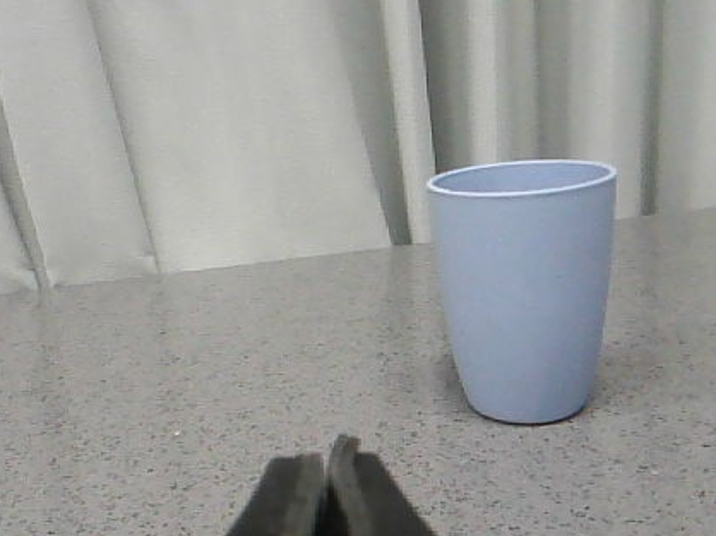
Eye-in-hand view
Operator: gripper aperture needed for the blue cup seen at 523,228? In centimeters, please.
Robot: Close to 6.8 cm.
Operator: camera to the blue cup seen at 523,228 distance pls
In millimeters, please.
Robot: 329 mm or so.
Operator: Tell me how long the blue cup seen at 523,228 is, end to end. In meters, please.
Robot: 0.122 m, roughly.
